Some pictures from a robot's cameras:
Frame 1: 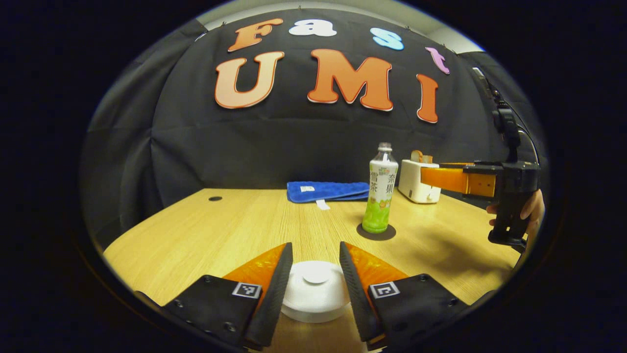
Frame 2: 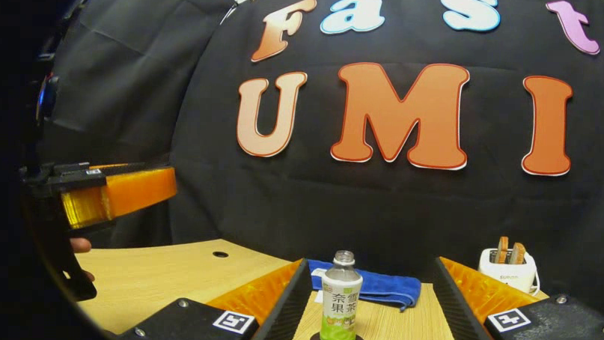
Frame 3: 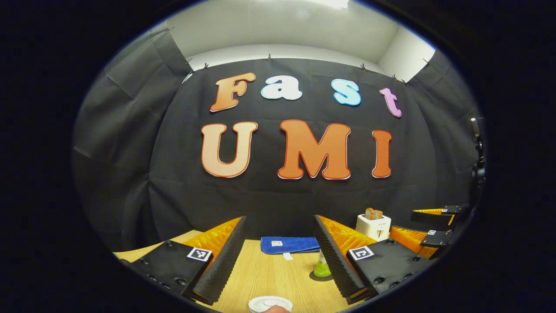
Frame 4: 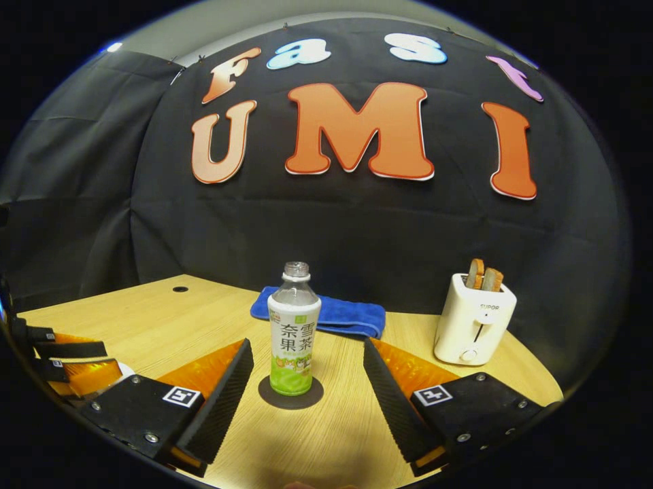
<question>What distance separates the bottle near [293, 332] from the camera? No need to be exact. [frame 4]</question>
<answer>Somewhere near 0.19 meters.</answer>
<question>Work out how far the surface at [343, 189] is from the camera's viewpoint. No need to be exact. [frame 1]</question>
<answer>That's 0.58 meters.</answer>
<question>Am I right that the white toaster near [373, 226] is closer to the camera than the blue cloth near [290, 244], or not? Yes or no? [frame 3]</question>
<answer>Yes</answer>
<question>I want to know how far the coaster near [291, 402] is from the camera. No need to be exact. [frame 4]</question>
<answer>It's roughly 0.20 meters from the lens.</answer>
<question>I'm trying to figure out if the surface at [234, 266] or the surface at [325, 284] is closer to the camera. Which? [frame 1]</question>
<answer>The surface at [325, 284], I think.</answer>
